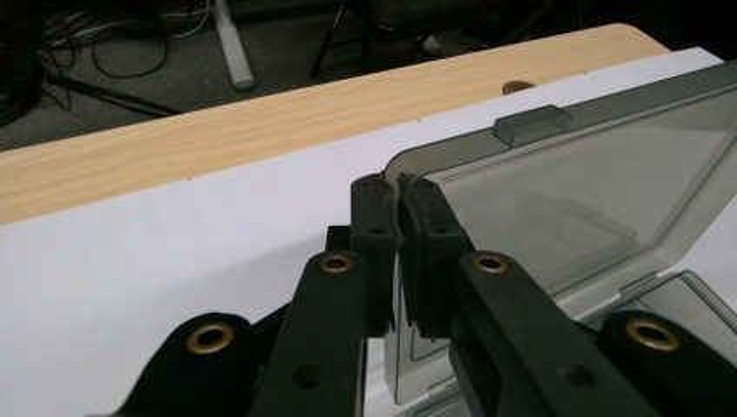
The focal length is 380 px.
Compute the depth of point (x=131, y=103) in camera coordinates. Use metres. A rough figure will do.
Approx. 1.21 metres.

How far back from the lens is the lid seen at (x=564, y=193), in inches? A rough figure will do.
Approx. 6 inches.

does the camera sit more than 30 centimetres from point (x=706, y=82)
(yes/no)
No.

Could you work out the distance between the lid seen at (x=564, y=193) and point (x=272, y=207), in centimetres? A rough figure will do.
Approx. 20 centimetres.

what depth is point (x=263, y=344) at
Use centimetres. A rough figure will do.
Approx. 7 centimetres.

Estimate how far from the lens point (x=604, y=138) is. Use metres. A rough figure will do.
Approx. 0.13 metres.

